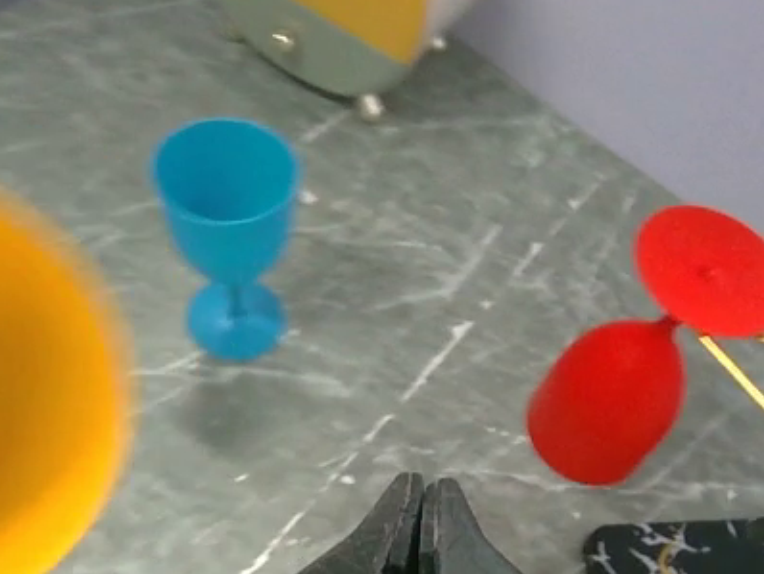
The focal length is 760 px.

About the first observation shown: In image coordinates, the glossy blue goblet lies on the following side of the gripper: left.
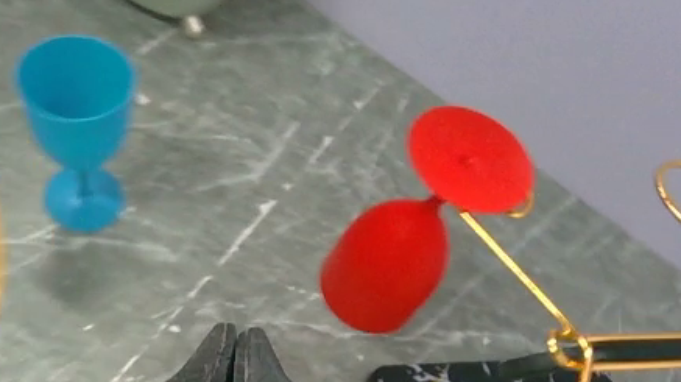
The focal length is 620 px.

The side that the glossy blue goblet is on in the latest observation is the left.
